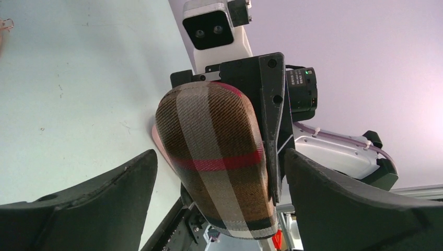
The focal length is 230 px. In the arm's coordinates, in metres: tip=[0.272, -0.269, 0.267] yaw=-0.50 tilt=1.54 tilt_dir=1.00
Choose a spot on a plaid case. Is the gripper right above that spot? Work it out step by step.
Plaid case: pixel (214, 136)
Spot straight below the gripper: (8, 204)
Gap right in the image ~ -0.031 m (measured in the arm's xy plane; from this camera angle, the point appears right of the landing spot)
Gap up in the image ~ -0.008 m (measured in the arm's xy plane; from this camera angle, the point appears above the landing spot)
Image right, in the arm's axes = (cos(yaw), sin(yaw)) = (cos(-0.50), sin(-0.50)) = (0.878, -0.479)
Image up, in the arm's axes = (-sin(yaw), cos(yaw)) = (0.479, 0.878)
Move = gap right * image right + gap up * image up = -0.031 * (0.878, -0.479) + (-0.008) * (0.479, 0.878) = (-0.031, 0.008) m
Goal = tip + move = (0.272, -0.269) + (-0.031, 0.008) = (0.241, -0.261) m
Length of the move = sqrt((-0.031)**2 + 0.008**2) = 0.032 m
Lined up (within 0.02 m)? 0.032 >= 0.02, so no
